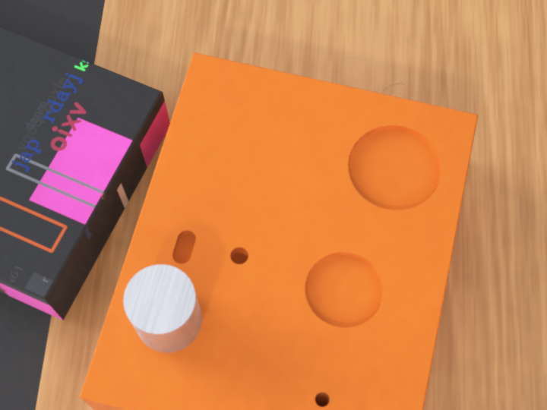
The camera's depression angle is 68 deg.
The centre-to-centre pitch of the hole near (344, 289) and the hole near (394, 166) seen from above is 5.2 centimetres.
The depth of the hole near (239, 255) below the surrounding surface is 0.7 centimetres.
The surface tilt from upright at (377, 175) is 90 deg.
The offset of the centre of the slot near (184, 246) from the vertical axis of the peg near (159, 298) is 2.8 centimetres.
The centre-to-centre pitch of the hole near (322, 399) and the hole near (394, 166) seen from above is 9.2 centimetres.
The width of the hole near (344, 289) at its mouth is 2.8 centimetres.
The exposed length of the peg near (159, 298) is 2.8 centimetres.
